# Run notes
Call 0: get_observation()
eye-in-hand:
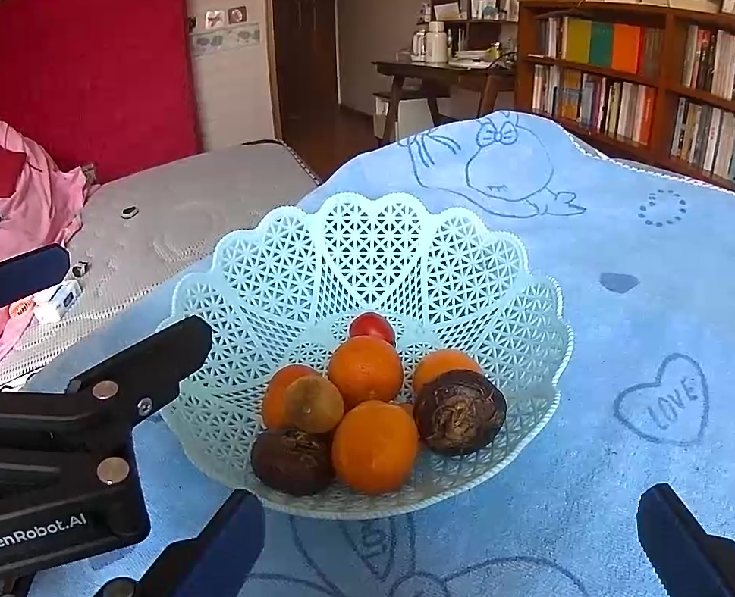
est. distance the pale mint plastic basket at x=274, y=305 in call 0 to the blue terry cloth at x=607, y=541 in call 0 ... 24 cm
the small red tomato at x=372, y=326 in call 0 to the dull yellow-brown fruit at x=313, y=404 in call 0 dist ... 8 cm
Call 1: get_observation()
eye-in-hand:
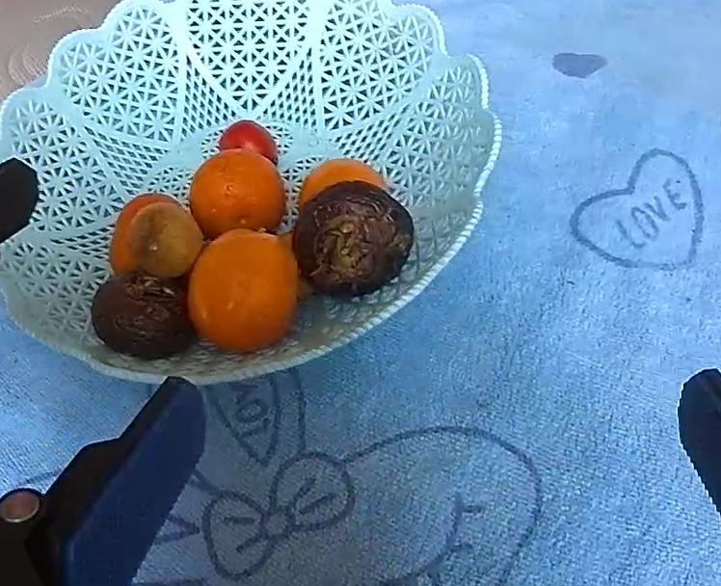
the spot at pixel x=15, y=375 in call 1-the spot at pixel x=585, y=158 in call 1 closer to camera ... the spot at pixel x=15, y=375 in call 1
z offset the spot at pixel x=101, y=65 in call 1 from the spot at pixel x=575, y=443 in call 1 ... 8 cm
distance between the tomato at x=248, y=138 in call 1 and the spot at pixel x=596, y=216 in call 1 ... 16 cm
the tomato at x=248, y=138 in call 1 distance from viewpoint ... 25 cm
